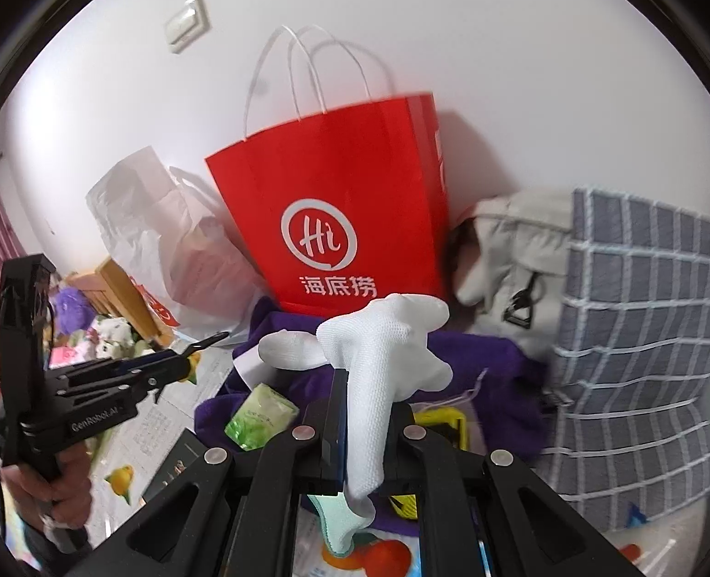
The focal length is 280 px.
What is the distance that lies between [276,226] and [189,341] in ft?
1.04

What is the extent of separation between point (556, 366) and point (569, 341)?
0.03 meters

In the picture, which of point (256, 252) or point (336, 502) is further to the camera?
point (256, 252)

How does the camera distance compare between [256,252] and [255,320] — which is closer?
[256,252]

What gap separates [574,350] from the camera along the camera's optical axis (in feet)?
0.56

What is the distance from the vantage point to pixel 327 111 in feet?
0.65

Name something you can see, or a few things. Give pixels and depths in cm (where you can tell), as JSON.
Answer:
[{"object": "white knit glove", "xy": [380, 355], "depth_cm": 9.4}, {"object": "grey checked cushion", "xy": [637, 337]}, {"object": "green tissue pack", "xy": [261, 417], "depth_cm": 26.4}]

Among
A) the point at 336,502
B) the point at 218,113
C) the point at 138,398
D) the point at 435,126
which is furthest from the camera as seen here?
the point at 218,113

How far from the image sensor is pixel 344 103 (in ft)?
0.96

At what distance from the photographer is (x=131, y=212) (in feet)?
0.83

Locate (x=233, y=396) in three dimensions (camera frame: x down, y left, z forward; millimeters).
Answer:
(133, 154, 313)

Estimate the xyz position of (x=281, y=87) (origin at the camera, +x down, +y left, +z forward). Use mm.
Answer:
(-264, 96, 293)

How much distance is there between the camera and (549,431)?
0.598 ft

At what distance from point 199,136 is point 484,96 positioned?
42.5 cm

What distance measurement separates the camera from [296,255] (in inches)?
12.18

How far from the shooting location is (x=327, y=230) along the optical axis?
272 mm

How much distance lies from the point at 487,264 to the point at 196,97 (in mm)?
481

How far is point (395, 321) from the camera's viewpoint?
0.341 ft
